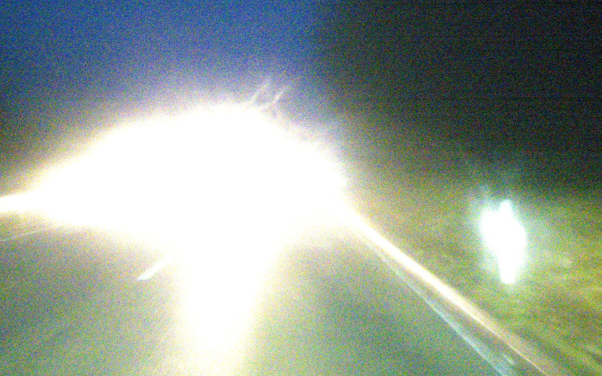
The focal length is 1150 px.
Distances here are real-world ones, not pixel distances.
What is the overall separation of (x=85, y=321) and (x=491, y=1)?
21188 mm

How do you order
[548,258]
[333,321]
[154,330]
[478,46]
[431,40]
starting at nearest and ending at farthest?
1. [154,330]
2. [333,321]
3. [548,258]
4. [478,46]
5. [431,40]

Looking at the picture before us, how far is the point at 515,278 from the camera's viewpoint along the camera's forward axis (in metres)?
13.1

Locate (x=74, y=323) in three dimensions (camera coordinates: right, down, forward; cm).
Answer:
(-211, 125, 1073)

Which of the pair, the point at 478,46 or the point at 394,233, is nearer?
the point at 394,233

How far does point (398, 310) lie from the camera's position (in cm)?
1177

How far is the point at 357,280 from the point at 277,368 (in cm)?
662

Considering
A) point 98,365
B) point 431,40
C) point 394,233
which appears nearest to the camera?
point 98,365

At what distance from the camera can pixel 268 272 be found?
15988mm

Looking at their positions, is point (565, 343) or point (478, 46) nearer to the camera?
point (565, 343)

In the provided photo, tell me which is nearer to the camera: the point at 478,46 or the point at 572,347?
the point at 572,347

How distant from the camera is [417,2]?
3975 cm

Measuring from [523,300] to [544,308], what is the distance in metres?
1.19

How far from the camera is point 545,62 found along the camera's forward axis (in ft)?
99.4

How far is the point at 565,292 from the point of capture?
1226 centimetres

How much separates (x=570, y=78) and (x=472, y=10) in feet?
26.6

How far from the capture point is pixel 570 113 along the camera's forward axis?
25.2 meters

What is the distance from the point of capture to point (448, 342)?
983cm

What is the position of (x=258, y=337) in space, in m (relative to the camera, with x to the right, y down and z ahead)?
(-0.37, 1.29, 9.99)

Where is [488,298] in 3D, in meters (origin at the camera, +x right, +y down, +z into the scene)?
(1.97, 1.15, 12.12)

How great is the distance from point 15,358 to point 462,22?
27.2 metres

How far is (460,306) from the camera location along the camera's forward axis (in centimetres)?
1292

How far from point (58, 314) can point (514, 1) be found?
21.0m
